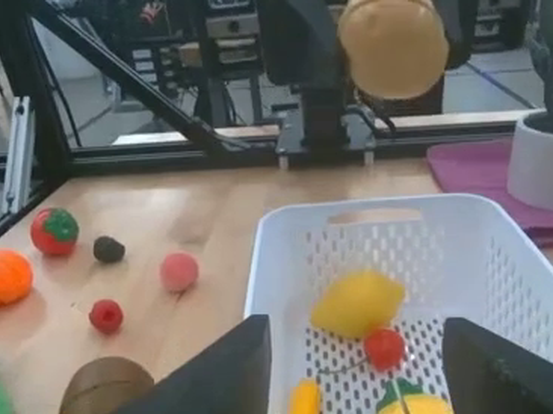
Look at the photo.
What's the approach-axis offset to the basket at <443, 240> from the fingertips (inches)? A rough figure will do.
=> roughly 9 inches
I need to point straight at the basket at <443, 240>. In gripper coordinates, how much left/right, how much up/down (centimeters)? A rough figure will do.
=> 8 centimeters to the right, 4 centimeters down
